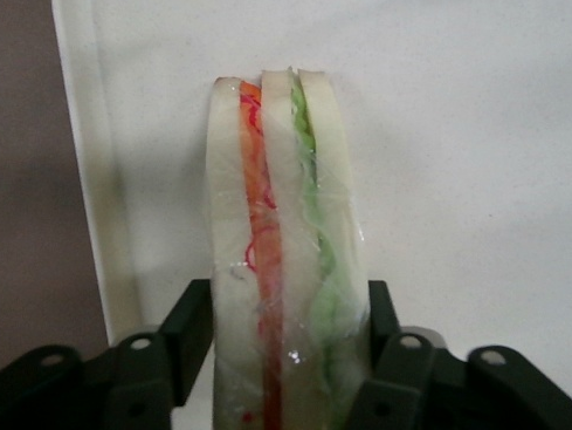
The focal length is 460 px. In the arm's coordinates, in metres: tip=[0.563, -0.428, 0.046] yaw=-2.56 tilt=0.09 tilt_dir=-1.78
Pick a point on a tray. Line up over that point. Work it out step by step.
Tray: pixel (502, 36)
Going straight down, the gripper lands at: (291, 300)
Error right in the image ≈ 0.094 m
Error up in the image ≈ 0.099 m
Image right, in the arm's axes = (cos(yaw), sin(yaw)) = (cos(-2.56), sin(-2.56)) = (-0.836, -0.549)
Image up, in the arm's axes = (-sin(yaw), cos(yaw)) = (0.549, -0.836)
Move = error right × image right + error up × image up = 0.094 × (-0.836, -0.549) + 0.099 × (0.549, -0.836) = (-0.024, -0.134) m
New position = tip + move = (0.563, -0.428) + (-0.024, -0.134) = (0.539, -0.562) m
Distance to move = √((-0.024)² + (-0.134)²) = 0.136 m
Lined up before moving (within 0.02 m)? 0.136 ≥ 0.02, so no
